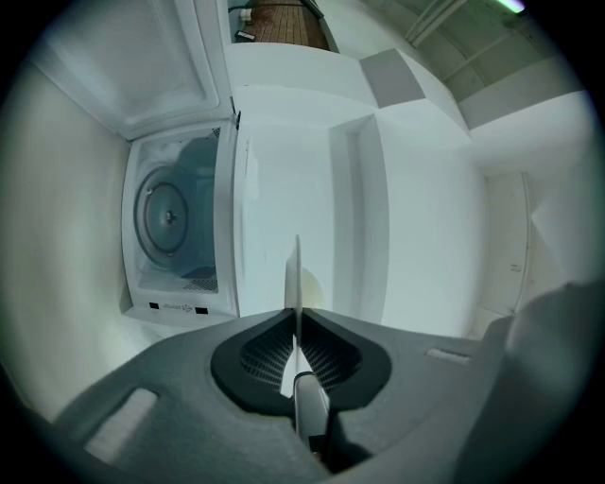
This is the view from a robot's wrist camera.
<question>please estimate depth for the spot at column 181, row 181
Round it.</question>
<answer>33 centimetres</answer>
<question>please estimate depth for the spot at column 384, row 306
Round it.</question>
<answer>49 centimetres</answer>
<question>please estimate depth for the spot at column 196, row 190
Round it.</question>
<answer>41 centimetres</answer>
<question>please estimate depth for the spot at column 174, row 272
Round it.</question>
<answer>28 centimetres</answer>
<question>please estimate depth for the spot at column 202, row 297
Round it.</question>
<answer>20 centimetres</answer>
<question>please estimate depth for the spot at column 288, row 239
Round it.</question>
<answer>57 centimetres</answer>
